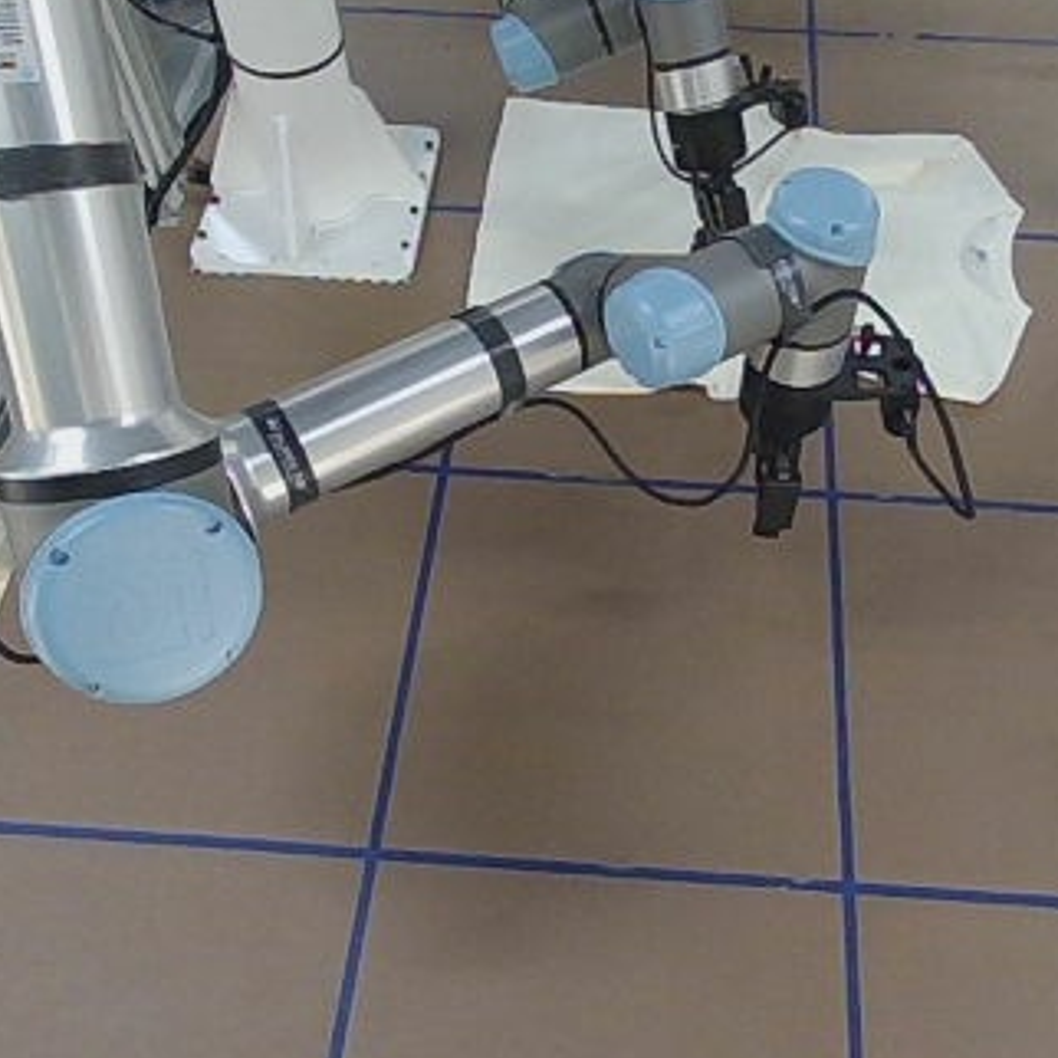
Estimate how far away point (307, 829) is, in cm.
103.0
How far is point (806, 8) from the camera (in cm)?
172.4
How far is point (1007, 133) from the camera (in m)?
1.569
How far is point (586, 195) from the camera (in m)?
1.491
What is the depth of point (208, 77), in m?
1.356
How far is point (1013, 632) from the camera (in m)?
1.146
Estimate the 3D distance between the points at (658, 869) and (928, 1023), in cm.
23.9
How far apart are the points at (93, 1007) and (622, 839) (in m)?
0.436
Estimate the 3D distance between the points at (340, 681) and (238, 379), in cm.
38.6
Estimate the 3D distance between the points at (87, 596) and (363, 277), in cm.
86.2
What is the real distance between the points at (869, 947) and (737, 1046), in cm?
13.3
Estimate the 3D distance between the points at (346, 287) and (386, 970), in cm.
76.7
